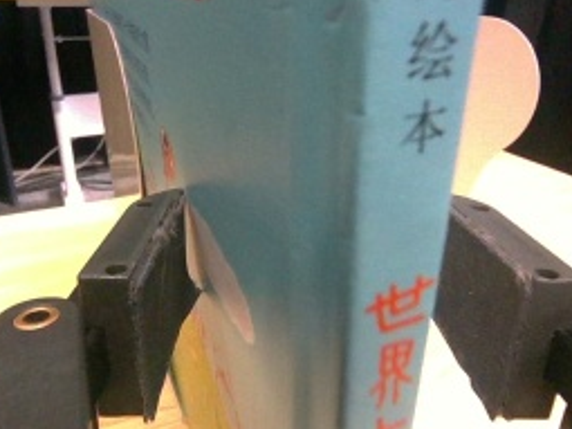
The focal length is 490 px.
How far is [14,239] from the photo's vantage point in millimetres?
369

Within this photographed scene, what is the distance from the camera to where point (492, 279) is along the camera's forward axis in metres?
0.082

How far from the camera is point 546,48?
1.340m

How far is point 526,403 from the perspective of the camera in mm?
79

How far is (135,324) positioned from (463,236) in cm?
5.9

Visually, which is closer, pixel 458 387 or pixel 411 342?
pixel 411 342

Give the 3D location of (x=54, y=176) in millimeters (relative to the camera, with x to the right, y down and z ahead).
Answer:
(-929, -153, 1911)

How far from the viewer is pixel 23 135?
179.5cm

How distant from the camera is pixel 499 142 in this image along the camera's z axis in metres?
0.291

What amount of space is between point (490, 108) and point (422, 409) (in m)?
0.174

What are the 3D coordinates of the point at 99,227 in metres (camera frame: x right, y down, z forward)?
(-0.152, 0.011, 0.390)

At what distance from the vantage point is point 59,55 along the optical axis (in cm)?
172.6

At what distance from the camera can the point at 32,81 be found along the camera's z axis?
5.686ft

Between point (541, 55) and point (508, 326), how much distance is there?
1.508 metres

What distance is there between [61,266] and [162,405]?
0.508 feet

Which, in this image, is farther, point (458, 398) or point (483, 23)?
point (483, 23)

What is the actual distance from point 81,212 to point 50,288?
0.116 meters

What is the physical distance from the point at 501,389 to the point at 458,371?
8.08 inches

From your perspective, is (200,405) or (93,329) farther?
(200,405)

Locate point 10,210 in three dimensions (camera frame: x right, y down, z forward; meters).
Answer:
(-0.963, -0.016, 1.649)

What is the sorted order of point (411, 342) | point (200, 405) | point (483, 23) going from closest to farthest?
point (411, 342) < point (200, 405) < point (483, 23)

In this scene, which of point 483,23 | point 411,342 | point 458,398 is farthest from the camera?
point 483,23

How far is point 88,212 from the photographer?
41.6 cm
